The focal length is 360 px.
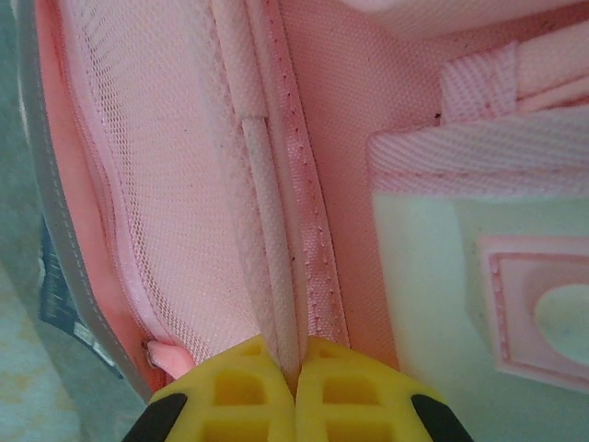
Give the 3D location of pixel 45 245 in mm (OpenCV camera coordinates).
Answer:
(-262, 28, 369)

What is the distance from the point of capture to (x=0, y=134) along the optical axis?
0.391 m

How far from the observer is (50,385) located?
623 millimetres

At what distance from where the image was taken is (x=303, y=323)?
0.079m

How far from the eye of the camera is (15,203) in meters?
0.431

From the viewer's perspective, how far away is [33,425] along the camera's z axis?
598mm

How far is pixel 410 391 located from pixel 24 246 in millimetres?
541

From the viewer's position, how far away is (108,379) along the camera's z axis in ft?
1.522

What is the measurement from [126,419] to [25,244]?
0.867ft

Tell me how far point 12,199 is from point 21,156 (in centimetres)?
7.9

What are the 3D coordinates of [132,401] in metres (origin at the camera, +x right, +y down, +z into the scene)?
(-0.207, 0.229, 0.446)

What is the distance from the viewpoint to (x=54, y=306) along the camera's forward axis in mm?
419

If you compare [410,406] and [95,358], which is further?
[95,358]

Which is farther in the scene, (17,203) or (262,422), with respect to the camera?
(17,203)

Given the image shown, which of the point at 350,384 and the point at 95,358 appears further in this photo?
the point at 95,358

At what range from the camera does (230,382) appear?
71 mm
